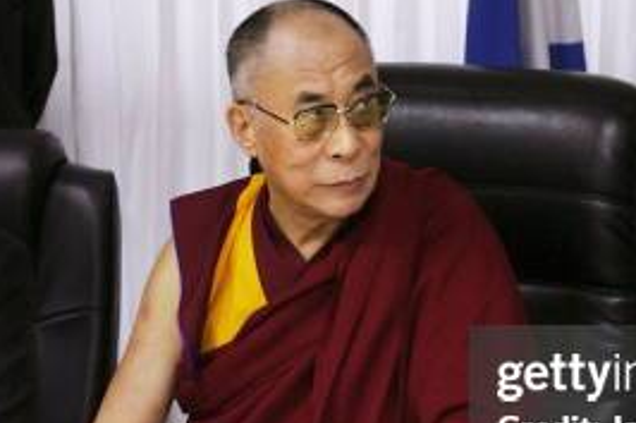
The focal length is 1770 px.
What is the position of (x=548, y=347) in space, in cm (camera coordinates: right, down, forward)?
(35, 21, 270)

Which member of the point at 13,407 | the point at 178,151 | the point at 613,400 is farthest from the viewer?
the point at 178,151

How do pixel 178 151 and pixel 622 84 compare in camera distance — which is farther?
pixel 178 151

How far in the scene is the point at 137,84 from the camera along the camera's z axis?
164 inches

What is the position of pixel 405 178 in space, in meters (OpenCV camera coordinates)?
(0.13, -0.05, 2.58)

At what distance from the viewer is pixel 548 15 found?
374cm

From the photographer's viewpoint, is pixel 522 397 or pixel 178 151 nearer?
pixel 522 397

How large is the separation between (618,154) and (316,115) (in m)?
0.49

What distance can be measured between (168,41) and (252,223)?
160 centimetres

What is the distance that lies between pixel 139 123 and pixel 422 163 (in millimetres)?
1555

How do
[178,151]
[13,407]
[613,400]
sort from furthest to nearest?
[178,151], [613,400], [13,407]

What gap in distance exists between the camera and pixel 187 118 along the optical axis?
414cm

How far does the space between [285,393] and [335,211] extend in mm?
265

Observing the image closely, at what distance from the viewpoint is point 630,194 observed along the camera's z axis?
8.66 feet

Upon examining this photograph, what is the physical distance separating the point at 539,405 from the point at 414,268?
333 mm

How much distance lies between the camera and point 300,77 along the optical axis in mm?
2437

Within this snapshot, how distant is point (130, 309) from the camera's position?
429 centimetres

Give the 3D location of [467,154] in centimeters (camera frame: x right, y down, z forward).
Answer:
(23, -9, 271)

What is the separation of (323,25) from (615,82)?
1.62 ft

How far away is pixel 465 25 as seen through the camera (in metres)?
3.87

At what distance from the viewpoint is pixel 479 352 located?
7.99 ft

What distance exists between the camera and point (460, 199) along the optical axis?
257 cm
